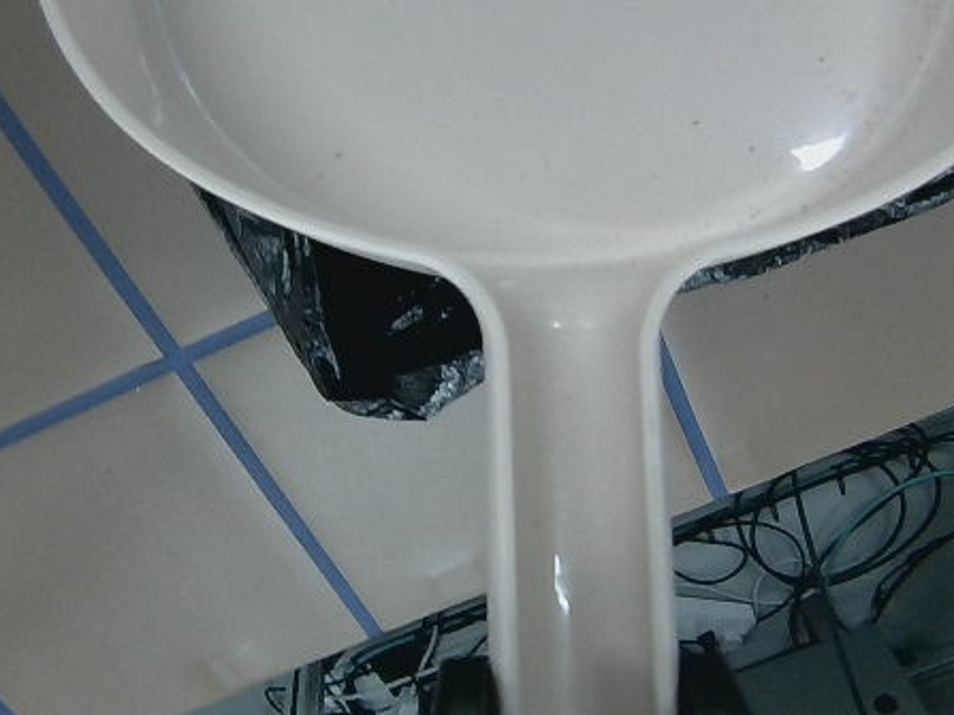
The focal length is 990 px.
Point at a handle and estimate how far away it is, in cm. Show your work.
Pixel: (581, 581)
Opposite edges: (489, 575), (670, 570)
Apparent size = √((670 − 489)² + (575 − 570)²) = 181 px
True size ≈ 3.0 cm
Distance = focal length × true size / apparent size = 990 × 3.0 / 181 = 16.4 cm
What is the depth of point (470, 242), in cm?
22.8
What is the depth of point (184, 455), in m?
0.553
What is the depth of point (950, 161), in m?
0.192
